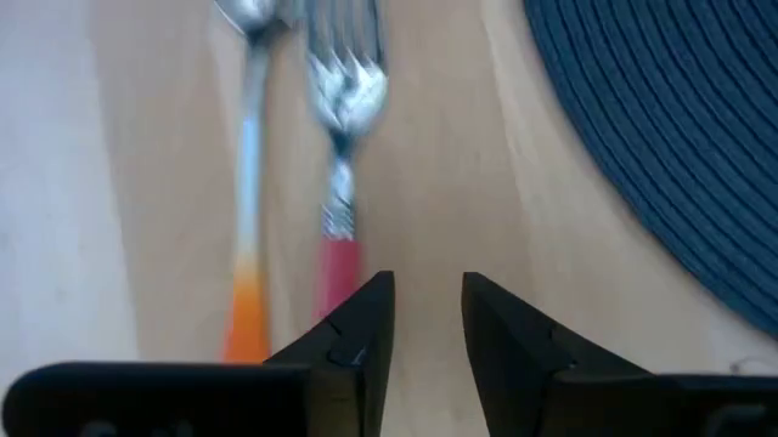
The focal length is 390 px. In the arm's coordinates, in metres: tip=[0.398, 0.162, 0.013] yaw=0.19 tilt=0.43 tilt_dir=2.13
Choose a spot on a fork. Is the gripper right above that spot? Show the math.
Fork: pixel (347, 64)
Where the gripper would land: (433, 283)
Error right in the picture ≈ -0.029 m
Error up in the picture ≈ 0.074 m
Picture right, in the arm's axes = (cos(yaw), sin(yaw)) = (cos(0.19), sin(0.19)) = (0.982, 0.189)
Picture up, in the arm's axes = (-sin(yaw), cos(yaw)) = (-0.189, 0.982)
Move = error right · picture right + error up · picture up = -0.029 · (0.982, 0.189) + 0.074 · (-0.189, 0.982) = (-0.042, 0.067) m
Goal = tip + move = (0.398, 0.162) + (-0.042, 0.067) = (0.356, 0.229) m
Length of the move = √((-0.042)² + 0.067²) = 0.079 m
Lined up (within 0.02 m)? 0.079 ≥ 0.02, so no
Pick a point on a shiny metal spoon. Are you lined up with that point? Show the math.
Shiny metal spoon: pixel (260, 18)
Where the gripper would land: (433, 283)
Error right in the picture ≈ -0.058 m
Error up in the picture ≈ 0.091 m
Picture right, in the arm's axes = (cos(yaw), sin(yaw)) = (cos(0.19), sin(0.19)) = (0.982, 0.189)
Picture up, in the arm's axes = (-sin(yaw), cos(yaw)) = (-0.189, 0.982)
Move = error right · picture right + error up · picture up = -0.058 · (0.982, 0.189) + 0.091 · (-0.189, 0.982) = (-0.074, 0.078) m
Goal = tip + move = (0.398, 0.162) + (-0.074, 0.078) = (0.324, 0.240) m
Length of the move = √((-0.074)² + 0.078²) = 0.108 m
Lined up (within 0.02 m)? 0.108 ≥ 0.02, so no
